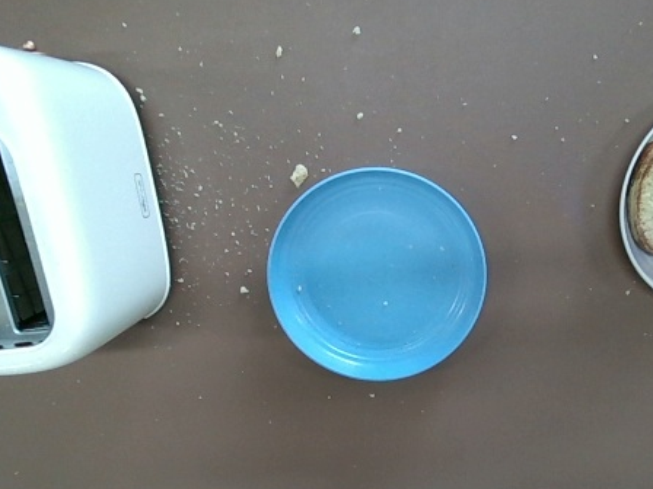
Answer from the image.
Q: Does a 0.09 meters opening suffice to grasp the blue plate across its width? Return a boolean.
A: false
Q: Farther one, the blue plate or the toaster?
A: the blue plate
